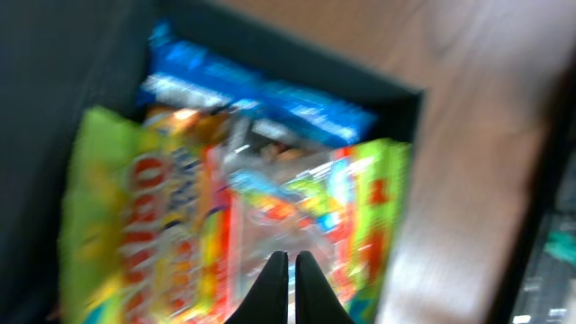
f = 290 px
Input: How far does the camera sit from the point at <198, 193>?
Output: 15.1cm
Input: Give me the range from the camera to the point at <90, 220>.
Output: 13.9cm
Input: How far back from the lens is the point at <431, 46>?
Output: 30.0cm
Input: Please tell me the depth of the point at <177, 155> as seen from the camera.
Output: 15.2cm
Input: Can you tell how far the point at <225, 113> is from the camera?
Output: 19.2cm
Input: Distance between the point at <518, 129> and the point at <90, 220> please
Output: 40.3cm
